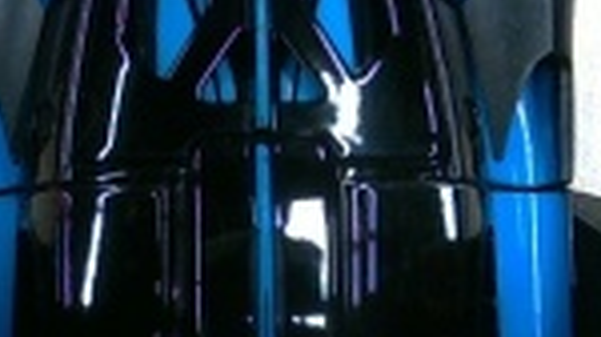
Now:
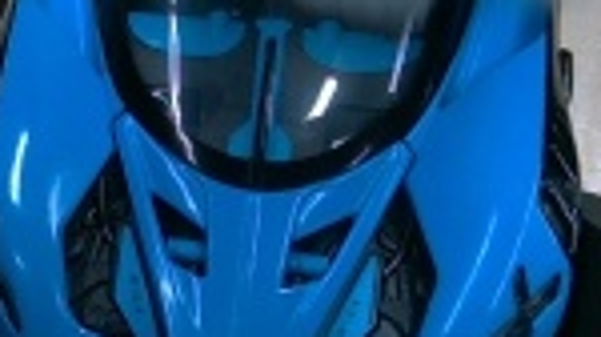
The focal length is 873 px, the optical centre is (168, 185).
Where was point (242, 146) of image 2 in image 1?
out of view
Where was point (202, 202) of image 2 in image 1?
out of view
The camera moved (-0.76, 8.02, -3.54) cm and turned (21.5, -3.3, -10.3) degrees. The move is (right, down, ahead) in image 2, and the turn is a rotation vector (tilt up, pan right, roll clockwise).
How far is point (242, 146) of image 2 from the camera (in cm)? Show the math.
Same point in image 1: out of view, so can't triangulate
Depth ≈ 8.1 cm
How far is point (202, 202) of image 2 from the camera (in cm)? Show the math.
Same point in image 1: out of view, so can't triangulate
Depth ≈ 8.0 cm
